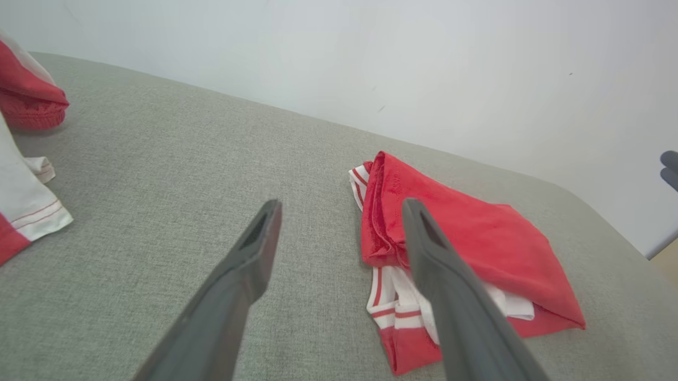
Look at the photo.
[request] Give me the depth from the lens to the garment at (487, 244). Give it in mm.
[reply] About 269 mm
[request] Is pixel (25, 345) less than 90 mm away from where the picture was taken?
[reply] No
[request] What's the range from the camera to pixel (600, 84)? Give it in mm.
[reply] About 672 mm
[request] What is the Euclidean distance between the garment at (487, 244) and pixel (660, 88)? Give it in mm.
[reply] About 826 mm
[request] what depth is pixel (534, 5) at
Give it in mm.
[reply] About 568 mm
